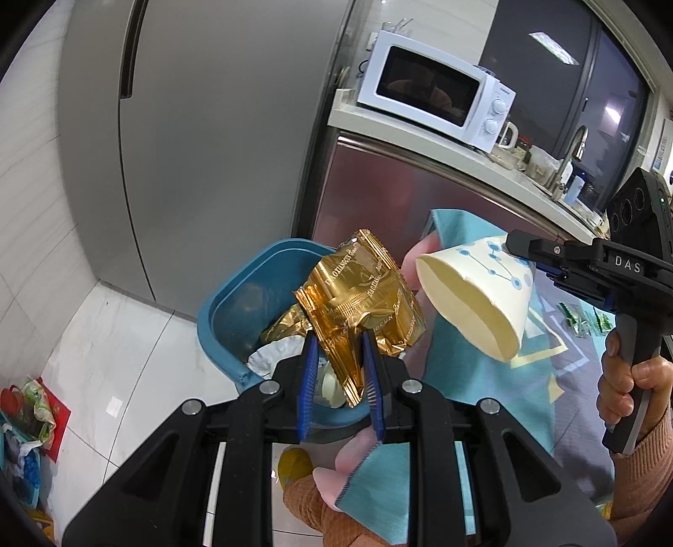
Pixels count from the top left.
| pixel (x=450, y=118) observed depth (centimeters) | 61.1 |
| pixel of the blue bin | (x=219, y=303) |
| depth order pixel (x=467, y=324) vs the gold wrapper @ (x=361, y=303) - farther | pixel (x=467, y=324) |
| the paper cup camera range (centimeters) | 13.7 |
